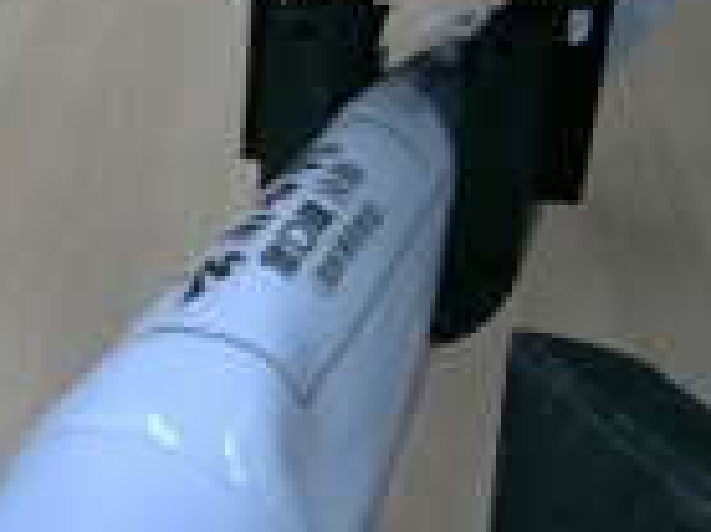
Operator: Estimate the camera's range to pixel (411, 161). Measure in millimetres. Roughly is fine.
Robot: 131
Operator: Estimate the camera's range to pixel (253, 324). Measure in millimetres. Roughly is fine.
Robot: 94
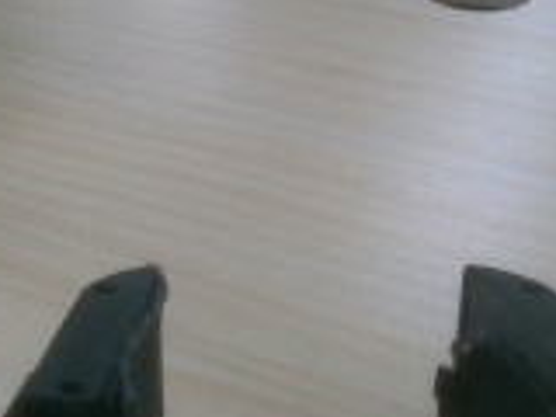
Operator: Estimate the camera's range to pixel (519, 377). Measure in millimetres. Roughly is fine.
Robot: 80
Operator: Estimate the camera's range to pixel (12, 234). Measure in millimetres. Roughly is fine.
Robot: 227
